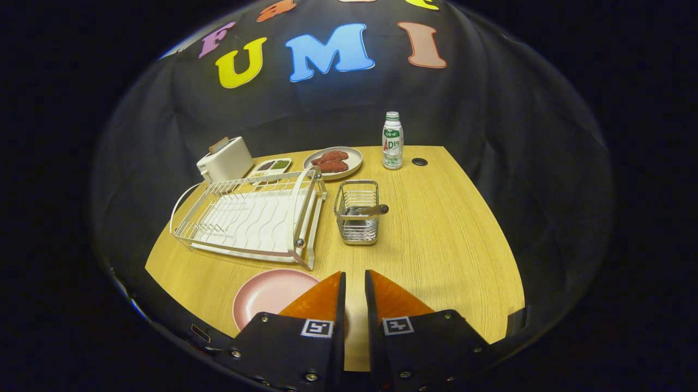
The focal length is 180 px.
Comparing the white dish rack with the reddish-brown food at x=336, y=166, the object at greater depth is the reddish-brown food.
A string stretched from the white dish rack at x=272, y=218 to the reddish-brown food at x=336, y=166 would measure 10.7 inches.
